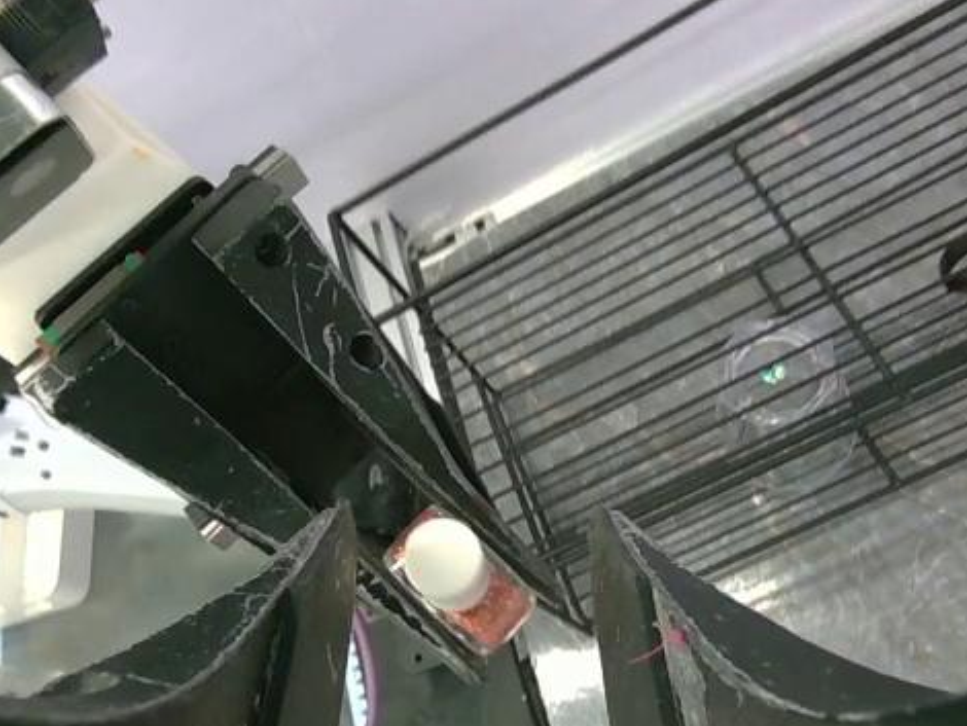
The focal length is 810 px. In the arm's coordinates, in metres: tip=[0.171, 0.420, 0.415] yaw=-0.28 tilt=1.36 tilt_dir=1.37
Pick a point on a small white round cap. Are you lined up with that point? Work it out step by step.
Small white round cap: at (443, 550)
Spot straight below the gripper: (496, 544)
Offset right in the picture ~ -0.011 m
Offset up in the picture ~ 0.000 m
Picture right, in the arm's axes = (cos(yaw), sin(yaw)) = (cos(-0.28), sin(-0.28)) = (0.961, -0.276)
Picture up, in the arm's axes = (-sin(yaw), cos(yaw)) = (0.276, 0.961)
Move = offset right * picture right + offset up * picture up = -0.011 * (0.961, -0.276) + 0.000 * (0.276, 0.961) = (-0.011, 0.003) m
New position = tip + move = (0.171, 0.420) + (-0.011, 0.003) = (0.160, 0.423) m
Length of the move = sqrt((-0.011)**2 + 0.003**2) = 0.011 m
Lined up (within 0.02 m)? 0.011 < 0.02, so yes
